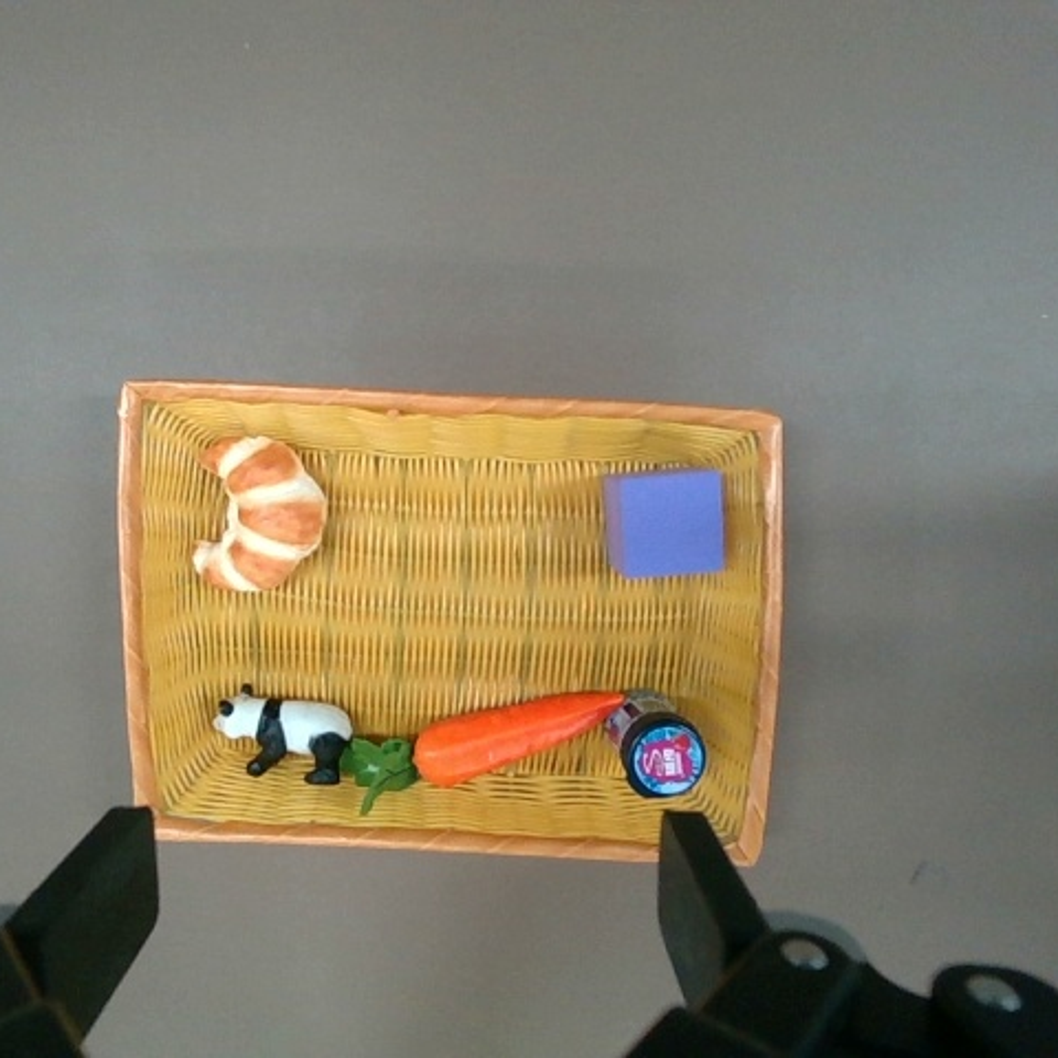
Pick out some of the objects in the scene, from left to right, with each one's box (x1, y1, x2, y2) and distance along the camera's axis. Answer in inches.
1. yellow wicker basket: [119, 381, 780, 864]; 22.6 in
2. croissant: [192, 436, 326, 591]; 20.5 in
3. panda figurine: [214, 683, 353, 785]; 21.8 in
4. orange carrot: [414, 692, 626, 787]; 21.8 in
5. purple block: [604, 469, 725, 577]; 20.0 in

